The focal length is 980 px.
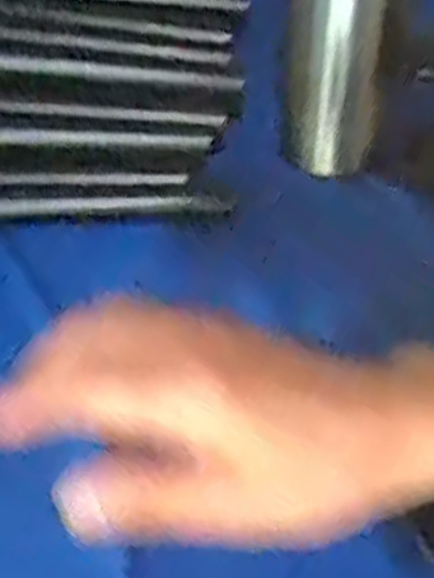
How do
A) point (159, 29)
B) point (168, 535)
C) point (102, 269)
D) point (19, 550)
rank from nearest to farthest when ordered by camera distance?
point (168, 535) < point (19, 550) < point (102, 269) < point (159, 29)

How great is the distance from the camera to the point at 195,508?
1.120ft

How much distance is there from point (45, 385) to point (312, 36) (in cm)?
37.5

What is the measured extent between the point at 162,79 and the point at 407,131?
1.211ft

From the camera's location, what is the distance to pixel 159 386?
1.104 ft

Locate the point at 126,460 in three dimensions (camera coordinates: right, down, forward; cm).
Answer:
(-3.1, 6.0, 34.0)

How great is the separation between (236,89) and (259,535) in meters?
0.42

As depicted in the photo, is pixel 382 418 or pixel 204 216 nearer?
pixel 382 418

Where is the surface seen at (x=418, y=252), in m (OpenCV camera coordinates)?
(0.127, -0.023, 0.618)

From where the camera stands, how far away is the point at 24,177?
660mm

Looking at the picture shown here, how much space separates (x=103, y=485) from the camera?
13.54 inches

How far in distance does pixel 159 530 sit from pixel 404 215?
1.084 feet

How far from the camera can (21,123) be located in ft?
2.21

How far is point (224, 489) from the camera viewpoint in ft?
1.11

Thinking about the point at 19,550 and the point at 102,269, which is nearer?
the point at 19,550

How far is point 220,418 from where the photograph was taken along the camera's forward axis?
1.100 feet

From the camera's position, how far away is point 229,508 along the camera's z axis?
1.116 ft

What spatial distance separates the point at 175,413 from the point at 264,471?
3.7 centimetres

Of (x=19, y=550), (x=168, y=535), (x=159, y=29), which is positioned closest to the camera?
(x=168, y=535)

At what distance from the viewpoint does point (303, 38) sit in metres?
0.66

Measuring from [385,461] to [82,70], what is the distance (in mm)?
422

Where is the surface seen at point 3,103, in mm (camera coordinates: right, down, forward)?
(-146, -127, 679)

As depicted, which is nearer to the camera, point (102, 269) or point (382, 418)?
point (382, 418)
